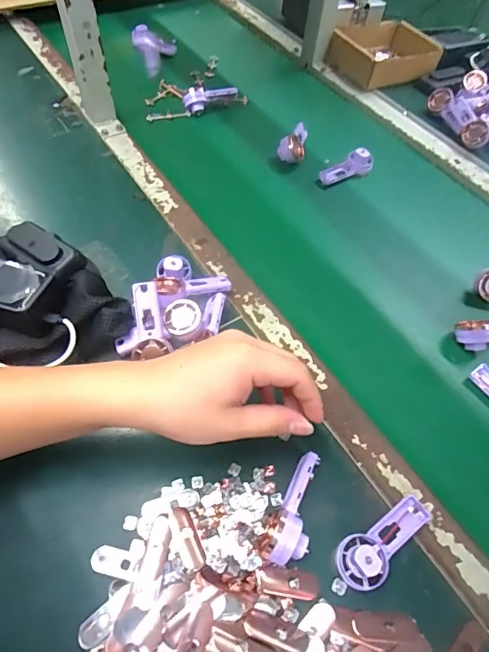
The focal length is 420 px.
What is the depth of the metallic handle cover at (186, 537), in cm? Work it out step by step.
Edges: (176, 503), (200, 570)
Actual size ≈ 6.1 cm
Size in pixels = √((200 - 176)² + (570 - 503)²) = 71 px
Distance from the camera = focal length · actual size / size in pixels = 420 · 6.1 / 71 = 36.1 cm
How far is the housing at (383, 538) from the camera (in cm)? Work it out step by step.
Edges: (343, 581), (421, 503)
Actual size ≈ 9.3 cm
Size in pixels = √((421 - 343)² + (581 - 503)²) = 110 px
Distance from the camera = focal length · actual size / size in pixels = 420 · 9.3 / 110 = 35.5 cm
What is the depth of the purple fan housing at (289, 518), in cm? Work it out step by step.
Edges: (300, 458), (286, 565)
Actual size ≈ 9.2 cm
Size in pixels = √((300 - 286)² + (565 - 458)²) = 108 px
Distance from the camera = focal length · actual size / size in pixels = 420 · 9.2 / 108 = 35.8 cm
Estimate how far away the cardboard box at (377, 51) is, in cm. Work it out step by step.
Edges: (325, 57), (443, 52)
Actual size ≈ 22.4 cm
Size in pixels = √((443 - 325)² + (57 - 52)²) = 118 px
Distance from the camera = focal length · actual size / size in pixels = 420 · 22.4 / 118 = 79.7 cm
